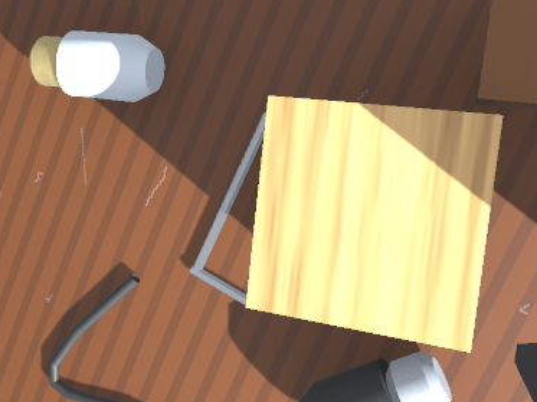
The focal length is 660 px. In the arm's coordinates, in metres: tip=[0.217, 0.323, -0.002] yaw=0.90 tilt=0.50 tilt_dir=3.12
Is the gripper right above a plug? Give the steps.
Plug: at (375, 399)
Where the gripper would land: (322, 286)
Offset right in the image ≈ 0.008 m
Offset up in the image ≈ -0.037 m
Image right, in the arm's axes = (cos(yaw), sin(yaw)) = (cos(0.90), sin(0.90)) = (0.622, 0.783)
Image up, in the arm's axes = (-sin(yaw), cos(yaw)) = (-0.783, 0.622)
Move = offset right × image right + offset up × image up = 0.008 × (0.622, 0.783) + (-0.037) × (-0.783, 0.622) = (0.034, -0.017) m
Target = tip + move = (0.217, 0.323) + (0.034, -0.017) = (0.251, 0.306) m
Length of the move = √(0.034² + (-0.017)²) = 0.038 m
Lined up (within 0.02 m)? 0.038 ≥ 0.02, so no
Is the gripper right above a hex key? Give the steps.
Hex key: at (223, 215)
Where the gripper would land: (322, 286)
Offset right in the image ≈ -0.041 m
Offset up in the image ≈ 0.012 m
Image right, in the arm's axes = (cos(yaw), sin(yaw)) = (cos(0.90), sin(0.90)) = (0.622, 0.783)
Image up, in the arm's axes = (-sin(yaw), cos(yaw)) = (-0.783, 0.622)
Move = offset right × image right + offset up × image up = -0.041 × (0.622, 0.783) + 0.012 × (-0.783, 0.622) = (-0.035, -0.025) m
Target = tip + move = (0.217, 0.323) + (-0.035, -0.025) = (0.182, 0.298) m
Length of the move = √((-0.035)² + (-0.025)²) = 0.043 m
Lined up (within 0.02 m)? 0.043 ≥ 0.02, so no
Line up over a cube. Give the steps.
Cube: at (373, 218)
Where the gripper would land: (322, 286)
Offset right in the image ≈ 0.012 m
Offset up in the image ≈ 0.016 m
Image right, in the arm's axes = (cos(yaw), sin(yaw)) = (cos(0.90), sin(0.90)) = (0.622, 0.783)
Image up, in the arm's axes = (-sin(yaw), cos(yaw)) = (-0.783, 0.622)
Move = offset right × image right + offset up × image up = 0.012 × (0.622, 0.783) + 0.016 × (-0.783, 0.622) = (-0.005, 0.019) m
Target = tip + move = (0.217, 0.323) + (-0.005, 0.019) = (0.212, 0.342) m
Length of the move = √((-0.005)² + 0.019²) = 0.01965 m
Already lined up (within 0.02 m)? 0.01965 < 0.02, so yes
